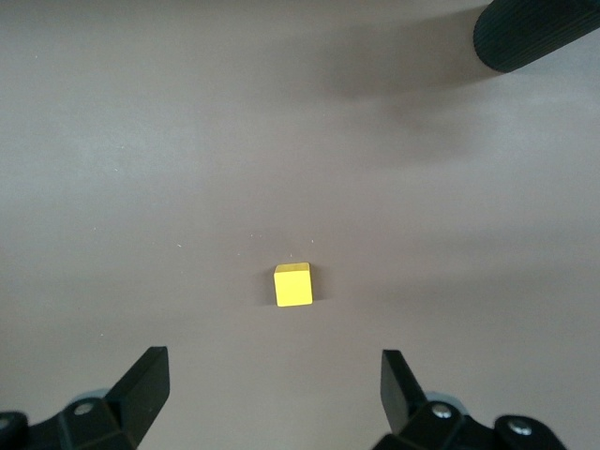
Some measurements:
In standard pixel coordinates, does the black cylinder @ (x=517, y=32) have a smaller x-coordinate than the yellow block @ (x=292, y=277)?
no

If a strip of tape covers one side edge of the picture far enough to hide the black cylinder @ (x=517, y=32) but not the yellow block @ (x=292, y=277), which edge is it on: right or left?
right

